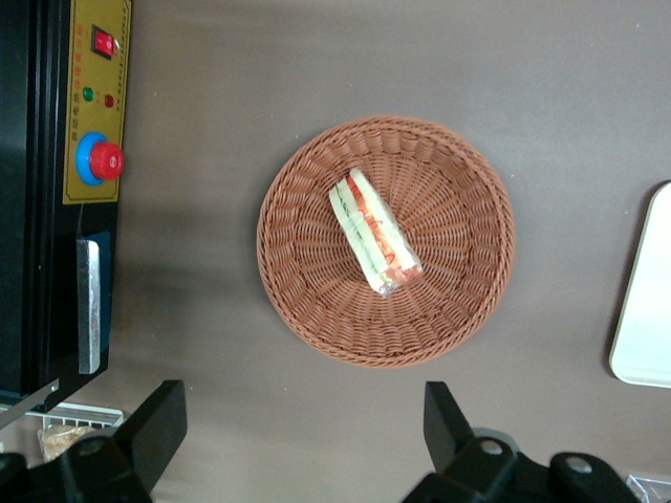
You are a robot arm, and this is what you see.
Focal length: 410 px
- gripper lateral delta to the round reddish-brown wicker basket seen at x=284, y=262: 0.053 meters to the left
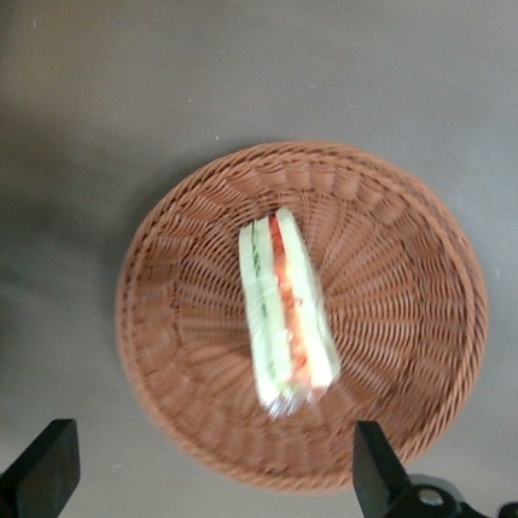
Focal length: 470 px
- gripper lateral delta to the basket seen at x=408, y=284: 0.144 meters to the right
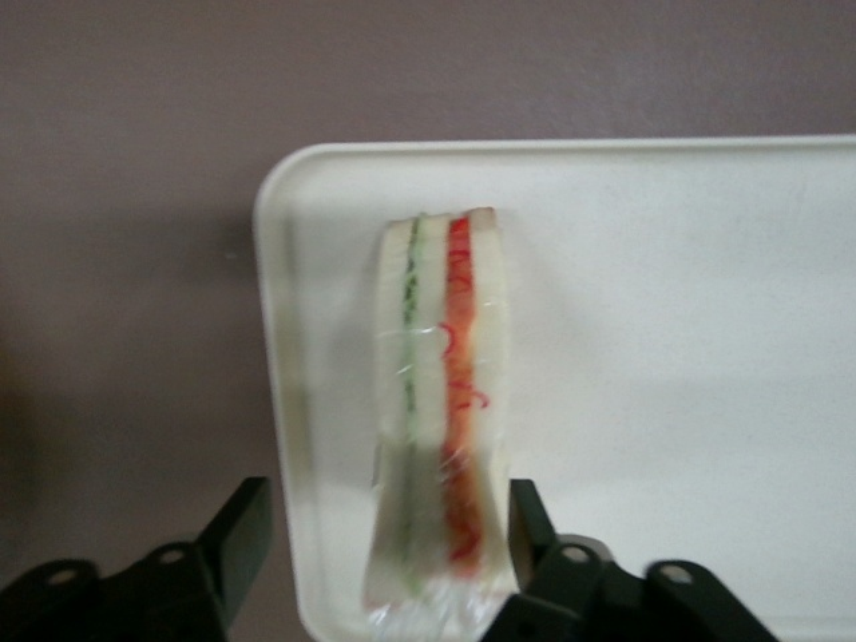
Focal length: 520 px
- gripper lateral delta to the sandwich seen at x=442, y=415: 0.015 meters to the right
